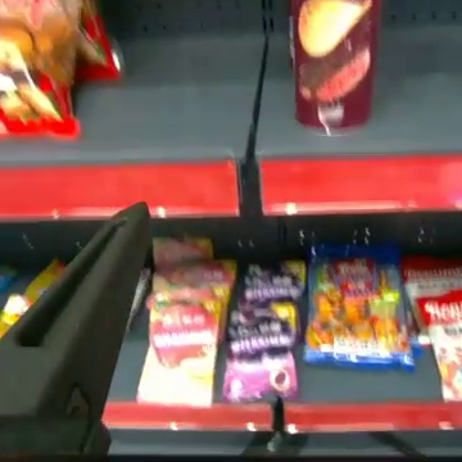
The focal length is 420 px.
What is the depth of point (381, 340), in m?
0.632
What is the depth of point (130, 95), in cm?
42.7
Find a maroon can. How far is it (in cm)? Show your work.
Position in the image: (334, 25)
Edge pixels: (294, 66), (374, 66)
Apparent size = 374 - 294 = 80 px
Actual size ~ 6.0 cm
Distance from the camera = focal length * actual size / apparent size = 420 * 6.0 / 80 = 31.5 cm
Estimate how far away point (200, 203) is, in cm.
33.2
